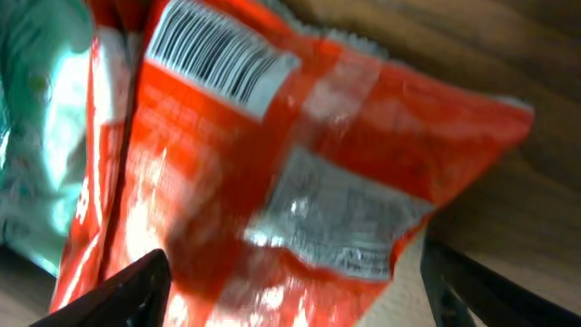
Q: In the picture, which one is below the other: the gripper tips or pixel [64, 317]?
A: pixel [64, 317]
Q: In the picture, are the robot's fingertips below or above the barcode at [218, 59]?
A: below
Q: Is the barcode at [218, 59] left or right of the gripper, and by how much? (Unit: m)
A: 0.018 meters to the left
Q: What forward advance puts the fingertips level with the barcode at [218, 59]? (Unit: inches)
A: 0.4 inches
